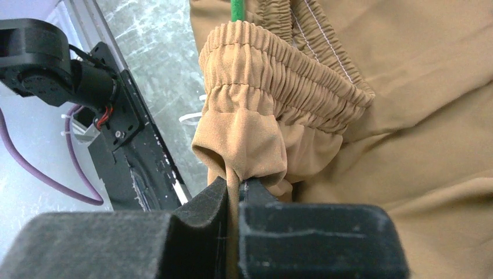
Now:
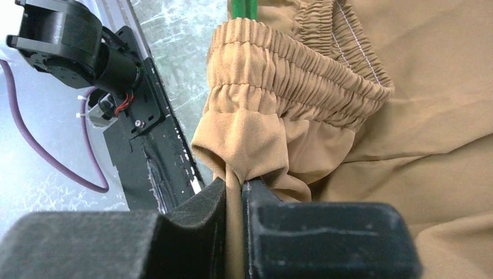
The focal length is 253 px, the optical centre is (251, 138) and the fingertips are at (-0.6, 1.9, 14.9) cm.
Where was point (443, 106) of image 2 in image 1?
[401, 80]
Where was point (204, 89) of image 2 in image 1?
[178, 93]
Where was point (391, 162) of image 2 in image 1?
[360, 143]
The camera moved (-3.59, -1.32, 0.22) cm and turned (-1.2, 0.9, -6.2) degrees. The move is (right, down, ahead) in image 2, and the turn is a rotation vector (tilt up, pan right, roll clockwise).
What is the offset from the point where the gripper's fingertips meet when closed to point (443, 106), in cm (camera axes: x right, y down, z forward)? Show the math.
Match in image 1: (401, 80)
Lens distortion: small
Corrected for the turn = (401, 80) rotated by (1.2, -0.9, 6.2) degrees = (402, 91)
Shift in x = 402 - 443 = -41 px
Pixels from centre = 402 - 251 = 151 px
Depth = (focal length * move right - pixels from centre * move ahead) / shift = (253 * (-3.59) - 151 * 0.22) / (-41) = (-908.27 - 33.22) / (-41) = -941.49 / (-41) = 23.0 cm
Right of the camera: about 17.7 cm
Down from the camera: about -2.9 cm
From the fingertips = (right, down, depth) - fingertips = (17.7, -2.9, 23.0) - (-0.6, 1.9, 14.9) = (18.3, -4.8, 8.1) cm
Would closing now pinch that exact spot? no
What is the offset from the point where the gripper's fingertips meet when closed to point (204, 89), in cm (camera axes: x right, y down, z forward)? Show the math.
Match in image 1: (178, 93)
Lens distortion: small
Corrected for the turn = (178, 93) rotated by (1.2, -0.9, 6.2) degrees = (179, 79)
Shift in x = 179 - 204 = -25 px
Pixels from centre = 179 - 251 = -72 px
Depth = (focal length * move right - pixels from centre * move ahead) / shift = (253 * (-3.59) - (-72) * 0.22) / (-25) = (-908.27 - (-15.84)) / (-25) = -892.43 / (-25) = 35.7 cm
Right of the camera = (x - centre x) * depth / focal length = (204 - 251) * 35.7 / 253 = -6.6 cm
Down from the camera = (y - centre y) * depth / focal length = (89 - 138) * 35.7 / 253 = -6.9 cm
From the fingertips = (right, down, depth) - fingertips = (-6.6, -6.9, 35.7) - (-0.6, 1.9, 14.9) = (-6.0, -8.8, 20.8) cm
Would closing now pinch that exact spot? no
